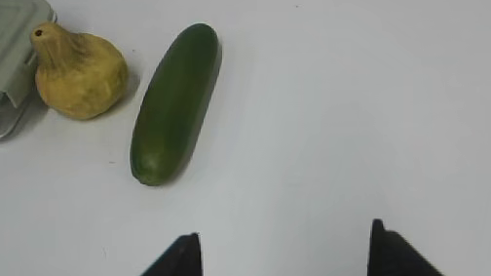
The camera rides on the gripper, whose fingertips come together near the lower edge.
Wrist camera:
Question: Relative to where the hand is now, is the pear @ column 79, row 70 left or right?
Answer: Left

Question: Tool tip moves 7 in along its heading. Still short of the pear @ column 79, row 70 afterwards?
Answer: Yes

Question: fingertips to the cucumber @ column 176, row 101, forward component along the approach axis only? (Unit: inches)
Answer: 11.5 in

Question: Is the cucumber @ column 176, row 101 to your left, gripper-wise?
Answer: Yes

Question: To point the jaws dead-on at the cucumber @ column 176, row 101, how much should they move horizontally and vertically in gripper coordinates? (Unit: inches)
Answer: Left: 3.4 in / down: 1.7 in

